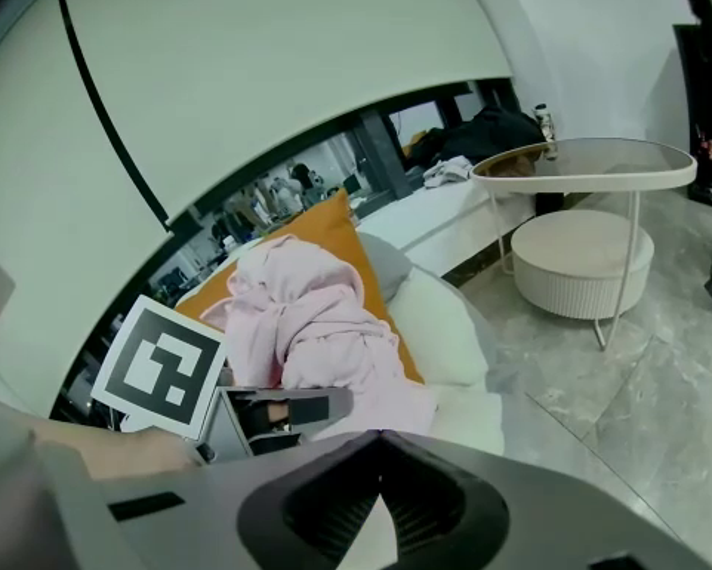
Looking at this photo, what's the depth of the spot at [427, 333]?
346 millimetres.
Compare the depth of the spot at [552, 163] and the cushion located at [347, 221]; which is closer to the camera?
The cushion located at [347, 221].
Give me the depth of the round white stool located at [583, 259].
399 millimetres.
